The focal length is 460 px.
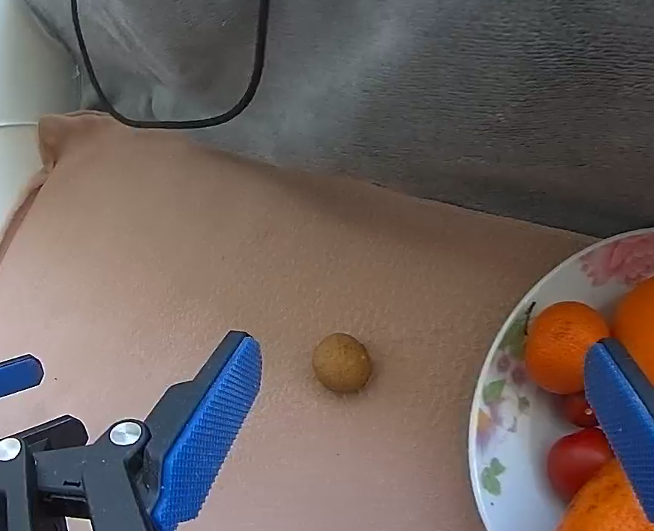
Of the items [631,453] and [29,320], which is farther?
[29,320]

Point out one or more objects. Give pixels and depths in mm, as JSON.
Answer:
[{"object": "grey blanket-covered bolster", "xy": [565, 28], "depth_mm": 95}, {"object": "flowered plate", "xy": [507, 491], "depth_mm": 157}, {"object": "mandarin", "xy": [563, 346], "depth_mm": 147}, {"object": "small brown round fruit", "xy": [342, 362], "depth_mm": 207}]

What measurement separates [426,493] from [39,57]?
0.474m

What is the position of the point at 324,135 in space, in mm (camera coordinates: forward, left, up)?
(201, 2, 58)

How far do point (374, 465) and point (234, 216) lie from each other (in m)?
0.174

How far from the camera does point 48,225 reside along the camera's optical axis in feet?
1.227

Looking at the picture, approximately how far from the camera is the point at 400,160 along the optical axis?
18.5cm

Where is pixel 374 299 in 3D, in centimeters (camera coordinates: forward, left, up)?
(23.6, -2.4, -1.7)

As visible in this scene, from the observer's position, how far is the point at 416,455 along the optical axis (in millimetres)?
198

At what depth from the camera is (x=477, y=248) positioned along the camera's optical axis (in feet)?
0.736

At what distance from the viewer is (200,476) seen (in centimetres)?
7.9

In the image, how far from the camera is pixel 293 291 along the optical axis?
0.838 ft

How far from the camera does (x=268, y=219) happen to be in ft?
0.927

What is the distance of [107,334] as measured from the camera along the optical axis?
11.65 inches

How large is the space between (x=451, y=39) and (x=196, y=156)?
25.3cm

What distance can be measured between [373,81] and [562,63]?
70mm

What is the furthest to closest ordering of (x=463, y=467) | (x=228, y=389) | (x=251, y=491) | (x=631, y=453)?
1. (x=251, y=491)
2. (x=463, y=467)
3. (x=228, y=389)
4. (x=631, y=453)

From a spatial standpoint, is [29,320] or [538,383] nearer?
[538,383]
